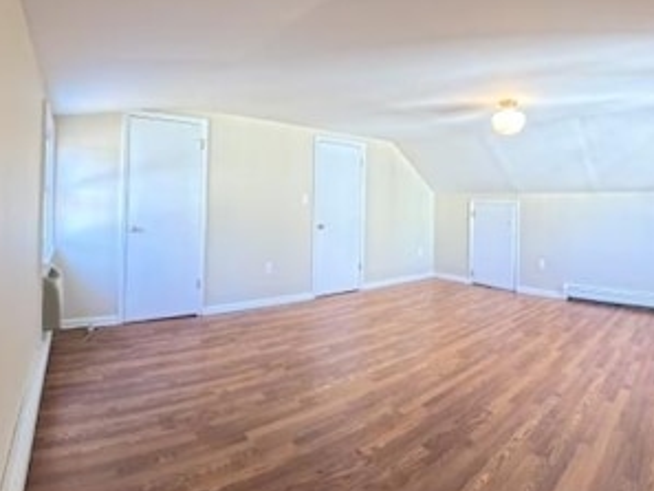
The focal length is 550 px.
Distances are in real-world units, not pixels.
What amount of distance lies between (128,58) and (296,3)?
129cm

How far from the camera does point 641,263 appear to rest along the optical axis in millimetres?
6125

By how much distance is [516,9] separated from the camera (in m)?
2.19

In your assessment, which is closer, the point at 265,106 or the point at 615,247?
the point at 265,106

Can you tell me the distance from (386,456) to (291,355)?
5.76 feet

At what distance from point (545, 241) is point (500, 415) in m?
4.43

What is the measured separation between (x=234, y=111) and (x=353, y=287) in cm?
293

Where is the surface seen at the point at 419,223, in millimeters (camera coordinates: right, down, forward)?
(1453, -374, 8487)

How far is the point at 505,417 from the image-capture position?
10.1 feet

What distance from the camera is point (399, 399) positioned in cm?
336

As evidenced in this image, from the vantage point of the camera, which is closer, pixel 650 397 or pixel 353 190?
pixel 650 397

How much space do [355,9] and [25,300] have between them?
6.90 feet

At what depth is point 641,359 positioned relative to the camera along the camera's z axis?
4.20 m

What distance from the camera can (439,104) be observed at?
4.46m

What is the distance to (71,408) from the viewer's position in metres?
3.20

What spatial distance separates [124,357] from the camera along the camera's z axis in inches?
164

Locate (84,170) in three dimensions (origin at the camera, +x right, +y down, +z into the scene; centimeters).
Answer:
(-218, -70, 504)

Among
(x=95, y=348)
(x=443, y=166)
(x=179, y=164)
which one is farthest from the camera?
(x=443, y=166)

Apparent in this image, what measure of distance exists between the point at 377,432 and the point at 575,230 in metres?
4.85

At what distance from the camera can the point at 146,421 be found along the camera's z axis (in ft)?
9.89

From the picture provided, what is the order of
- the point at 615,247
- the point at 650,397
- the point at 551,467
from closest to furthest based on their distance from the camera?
1. the point at 551,467
2. the point at 650,397
3. the point at 615,247

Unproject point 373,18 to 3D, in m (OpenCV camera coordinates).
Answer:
(0.21, -1.00, 2.33)
